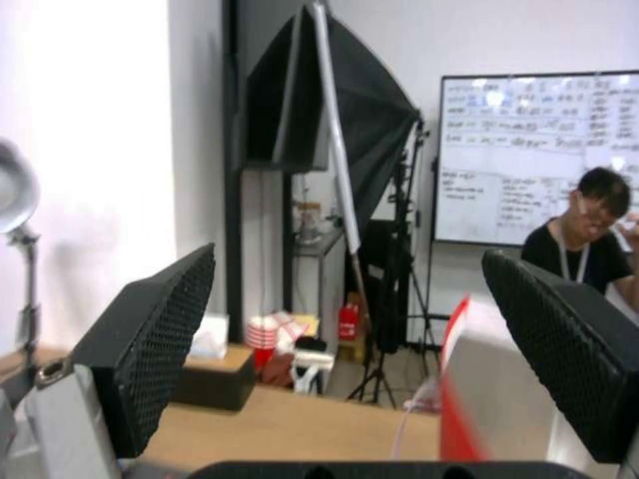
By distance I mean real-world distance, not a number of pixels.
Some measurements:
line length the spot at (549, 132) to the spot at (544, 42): 0.47 metres
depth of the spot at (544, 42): 2.17 metres
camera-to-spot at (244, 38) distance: 0.74 metres
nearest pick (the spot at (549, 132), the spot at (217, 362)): The spot at (217, 362)
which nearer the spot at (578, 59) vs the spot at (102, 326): The spot at (102, 326)
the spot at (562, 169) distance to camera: 2.13 metres
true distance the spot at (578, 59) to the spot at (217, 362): 2.64 metres
